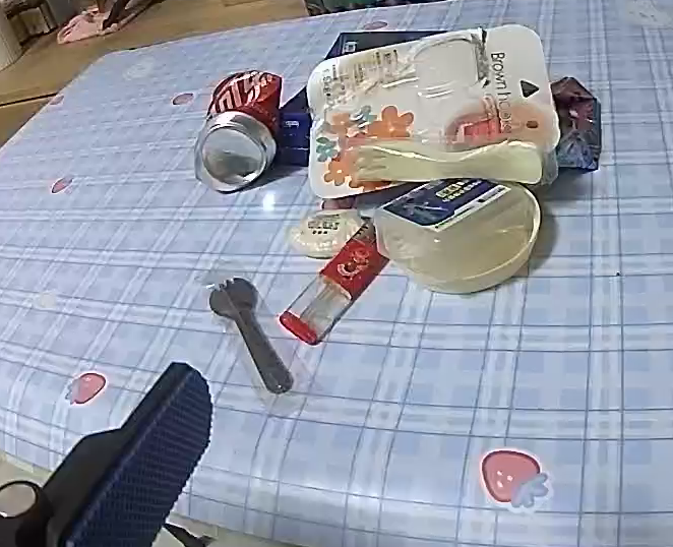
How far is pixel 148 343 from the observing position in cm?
37.9

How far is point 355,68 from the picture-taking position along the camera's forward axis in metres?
0.423

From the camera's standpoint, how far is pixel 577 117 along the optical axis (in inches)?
16.01

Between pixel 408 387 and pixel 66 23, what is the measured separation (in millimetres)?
1319

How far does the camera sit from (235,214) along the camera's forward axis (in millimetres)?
452

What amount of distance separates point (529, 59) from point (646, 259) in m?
0.159

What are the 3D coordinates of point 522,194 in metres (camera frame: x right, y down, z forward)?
(0.104, -0.044, 0.340)

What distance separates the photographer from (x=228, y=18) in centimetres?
91.1

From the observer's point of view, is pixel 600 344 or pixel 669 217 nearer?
pixel 600 344

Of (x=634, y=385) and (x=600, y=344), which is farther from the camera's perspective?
(x=600, y=344)

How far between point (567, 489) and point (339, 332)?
0.151 m

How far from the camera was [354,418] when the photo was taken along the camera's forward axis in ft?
0.977

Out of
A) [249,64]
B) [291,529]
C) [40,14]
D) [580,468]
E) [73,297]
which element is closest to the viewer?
[580,468]

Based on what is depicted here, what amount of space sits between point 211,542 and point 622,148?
0.722 m

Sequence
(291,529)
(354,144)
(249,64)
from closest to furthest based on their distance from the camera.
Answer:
(291,529), (354,144), (249,64)

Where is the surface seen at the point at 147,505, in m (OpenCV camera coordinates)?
(-0.032, 0.038, 0.095)

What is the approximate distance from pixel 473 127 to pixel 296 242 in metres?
0.131

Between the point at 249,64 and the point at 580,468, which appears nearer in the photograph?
the point at 580,468

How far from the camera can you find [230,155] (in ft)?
1.472

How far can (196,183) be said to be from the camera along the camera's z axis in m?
0.501

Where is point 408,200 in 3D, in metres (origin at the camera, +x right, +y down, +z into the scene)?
(0.039, -0.040, 0.341)

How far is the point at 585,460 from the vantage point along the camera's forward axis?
243 millimetres

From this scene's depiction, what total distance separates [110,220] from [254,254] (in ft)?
0.545
